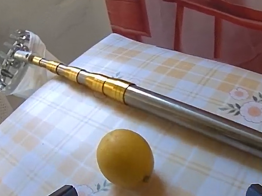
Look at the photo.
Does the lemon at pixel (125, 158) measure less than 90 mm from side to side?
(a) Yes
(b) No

a

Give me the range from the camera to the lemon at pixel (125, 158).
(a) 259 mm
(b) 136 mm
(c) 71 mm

a

